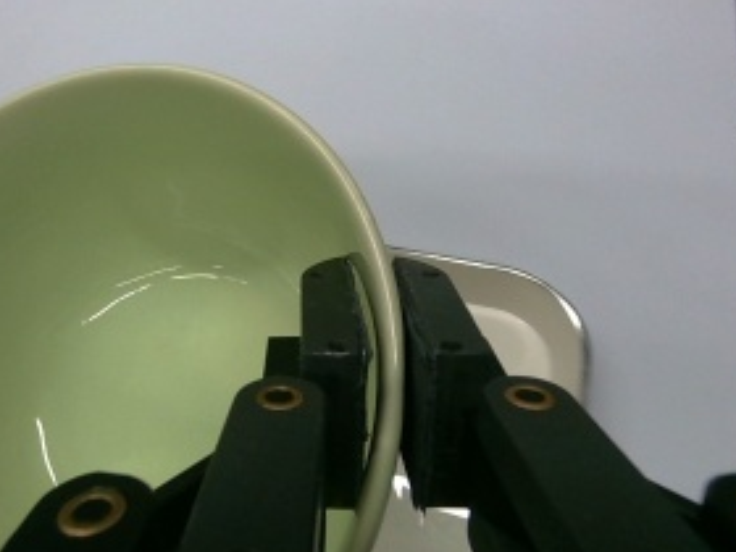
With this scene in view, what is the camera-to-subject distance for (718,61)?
272 millimetres

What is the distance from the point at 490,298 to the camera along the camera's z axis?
209mm

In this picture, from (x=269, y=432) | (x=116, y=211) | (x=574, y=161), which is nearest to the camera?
(x=269, y=432)

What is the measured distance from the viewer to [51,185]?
0.152 m

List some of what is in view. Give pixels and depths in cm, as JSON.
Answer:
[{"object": "green bowl", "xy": [80, 337], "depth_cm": 16.8}, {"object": "white square dish", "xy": [519, 316], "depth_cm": 20.9}]

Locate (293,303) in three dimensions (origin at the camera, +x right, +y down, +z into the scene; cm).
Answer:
(-2.1, 0.8, 16.0)

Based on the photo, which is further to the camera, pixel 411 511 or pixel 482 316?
pixel 482 316

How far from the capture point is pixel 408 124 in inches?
10.51

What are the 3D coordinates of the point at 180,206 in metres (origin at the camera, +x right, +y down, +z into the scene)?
(-0.055, -0.020, 0.162)

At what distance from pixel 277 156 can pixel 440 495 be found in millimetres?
77

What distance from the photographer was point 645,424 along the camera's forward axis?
19.2cm

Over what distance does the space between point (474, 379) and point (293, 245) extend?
0.082 metres

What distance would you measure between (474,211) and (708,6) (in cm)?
17.0

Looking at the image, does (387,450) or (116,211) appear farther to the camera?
(116,211)

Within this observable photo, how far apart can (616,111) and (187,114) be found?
0.202 meters

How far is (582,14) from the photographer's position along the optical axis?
29.7 cm

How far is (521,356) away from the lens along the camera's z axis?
204mm

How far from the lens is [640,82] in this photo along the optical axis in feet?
0.885
